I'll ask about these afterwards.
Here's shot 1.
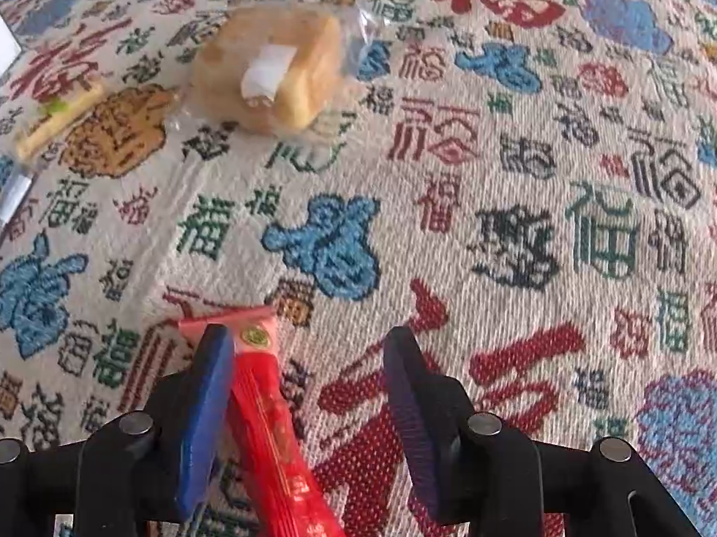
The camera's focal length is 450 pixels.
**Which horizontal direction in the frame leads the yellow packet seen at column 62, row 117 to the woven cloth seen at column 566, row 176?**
Right.

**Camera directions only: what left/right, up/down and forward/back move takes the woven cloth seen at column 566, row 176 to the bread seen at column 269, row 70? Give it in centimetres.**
16.0 cm left, 5.2 cm up, 0.5 cm forward.

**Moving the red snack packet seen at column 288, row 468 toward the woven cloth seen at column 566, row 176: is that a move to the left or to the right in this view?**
Right.

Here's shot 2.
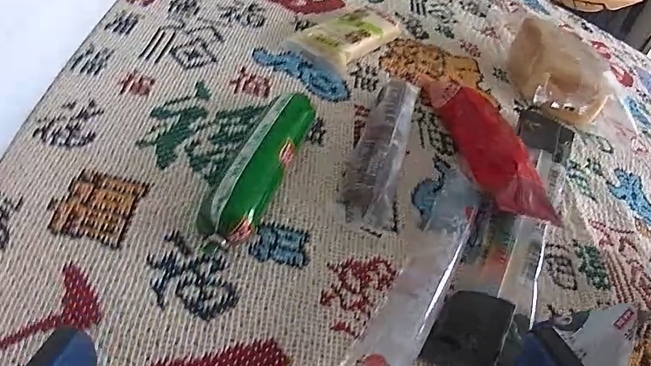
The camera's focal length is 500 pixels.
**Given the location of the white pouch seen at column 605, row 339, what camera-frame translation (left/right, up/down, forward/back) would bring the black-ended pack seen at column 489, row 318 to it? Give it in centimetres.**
4.7 cm right, 0.8 cm down, 1.8 cm back.

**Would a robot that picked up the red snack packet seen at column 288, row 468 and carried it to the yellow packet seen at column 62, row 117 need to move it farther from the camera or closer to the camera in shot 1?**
Farther.

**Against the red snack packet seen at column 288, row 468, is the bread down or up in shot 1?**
Up.

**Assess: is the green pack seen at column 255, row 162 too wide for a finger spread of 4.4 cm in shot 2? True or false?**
False.

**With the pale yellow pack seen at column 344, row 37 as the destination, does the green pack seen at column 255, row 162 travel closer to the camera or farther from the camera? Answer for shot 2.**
Farther.

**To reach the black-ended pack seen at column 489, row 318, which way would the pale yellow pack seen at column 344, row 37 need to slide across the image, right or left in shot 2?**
Right.

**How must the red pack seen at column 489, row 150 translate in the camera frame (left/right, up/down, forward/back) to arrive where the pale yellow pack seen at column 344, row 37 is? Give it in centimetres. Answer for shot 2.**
7.0 cm left, 7.4 cm up, 5.5 cm forward.

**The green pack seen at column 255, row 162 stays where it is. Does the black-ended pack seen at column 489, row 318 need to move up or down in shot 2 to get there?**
Up.

